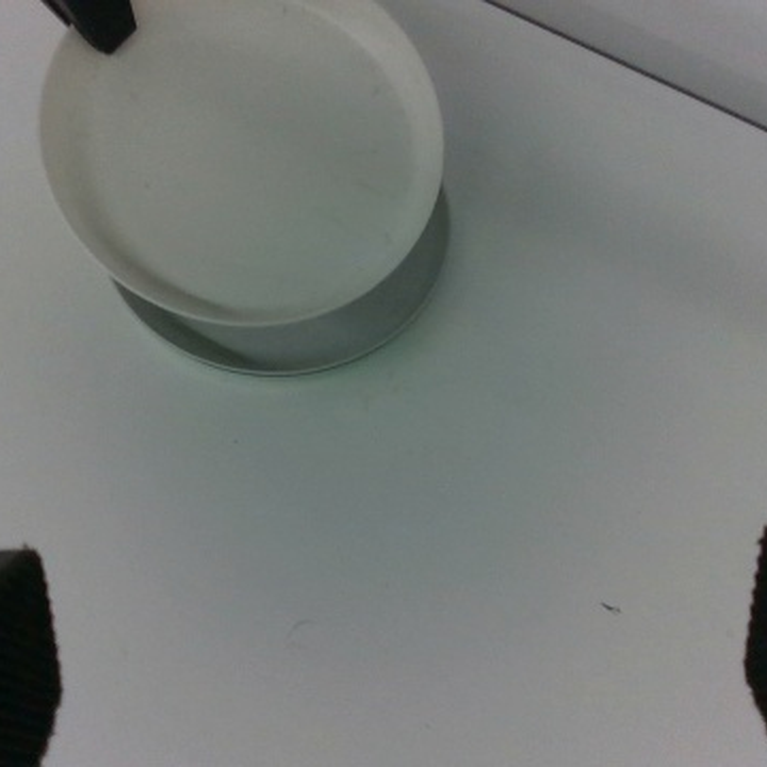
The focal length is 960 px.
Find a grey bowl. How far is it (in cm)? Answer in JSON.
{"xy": [327, 344], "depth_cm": 49.7}
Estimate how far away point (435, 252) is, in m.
0.522
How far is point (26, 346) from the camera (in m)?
0.489
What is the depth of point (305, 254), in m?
0.448
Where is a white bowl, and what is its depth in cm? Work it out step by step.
Pixel: (239, 160)
Edges: (45, 165), (439, 165)
Size in the image = 439 − 45 = 394 px
Physical size ≈ 17.9 cm
Depth = focal length × physical size / size in the image = 960 × 17.9 / 394 = 43.6 cm
